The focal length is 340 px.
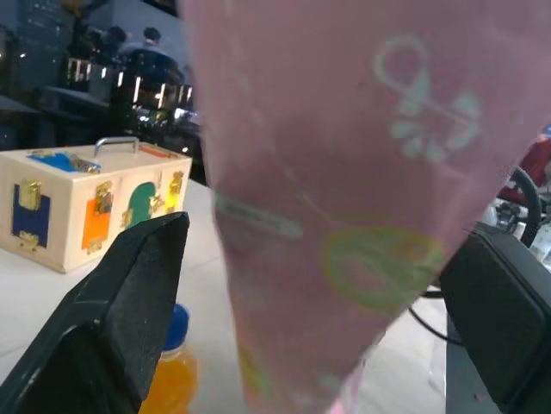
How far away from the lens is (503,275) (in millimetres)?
67

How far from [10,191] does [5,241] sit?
0.261ft

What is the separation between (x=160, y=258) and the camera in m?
0.080

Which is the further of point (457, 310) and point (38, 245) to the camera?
point (38, 245)

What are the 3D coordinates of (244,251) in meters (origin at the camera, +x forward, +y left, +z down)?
(0.078, 0.007, 0.010)

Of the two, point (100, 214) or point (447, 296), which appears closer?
point (447, 296)

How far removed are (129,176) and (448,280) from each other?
456 millimetres

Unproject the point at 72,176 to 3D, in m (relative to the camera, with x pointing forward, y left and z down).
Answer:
(0.395, 0.241, -0.039)

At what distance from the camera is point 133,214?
1.627 ft

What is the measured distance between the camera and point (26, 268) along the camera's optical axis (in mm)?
427

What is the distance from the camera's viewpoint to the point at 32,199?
41.3 cm

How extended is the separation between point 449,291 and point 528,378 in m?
0.028

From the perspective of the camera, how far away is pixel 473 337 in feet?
0.251

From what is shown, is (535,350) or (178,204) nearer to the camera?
(535,350)

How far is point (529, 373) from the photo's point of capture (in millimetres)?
61

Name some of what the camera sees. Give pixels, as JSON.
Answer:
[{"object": "orange-drink bottle", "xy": [168, 366]}]

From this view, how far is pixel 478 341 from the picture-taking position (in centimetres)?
7.5

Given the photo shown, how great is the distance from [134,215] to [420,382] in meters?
0.448
